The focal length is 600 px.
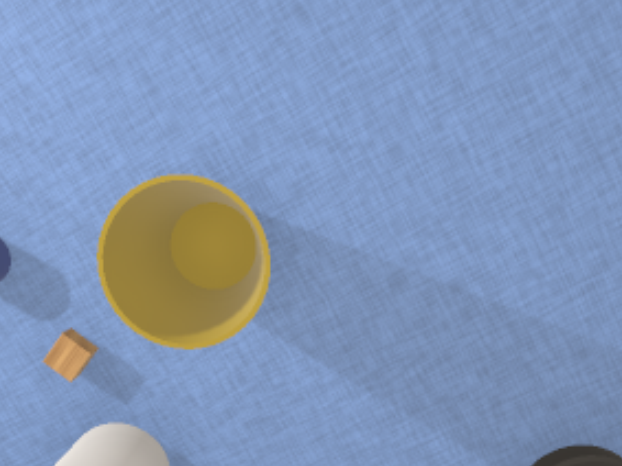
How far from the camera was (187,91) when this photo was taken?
1.319ft

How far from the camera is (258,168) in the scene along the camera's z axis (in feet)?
1.329

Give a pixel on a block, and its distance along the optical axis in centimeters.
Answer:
(71, 354), 39.8 centimeters

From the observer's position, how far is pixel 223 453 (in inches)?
16.52

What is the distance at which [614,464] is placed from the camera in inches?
15.64

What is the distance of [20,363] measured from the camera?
0.416m

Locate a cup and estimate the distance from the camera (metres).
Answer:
(183,262), 0.406 metres

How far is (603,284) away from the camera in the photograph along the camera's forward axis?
40.9cm

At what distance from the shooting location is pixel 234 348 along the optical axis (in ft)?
1.358

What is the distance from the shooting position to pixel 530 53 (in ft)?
1.310
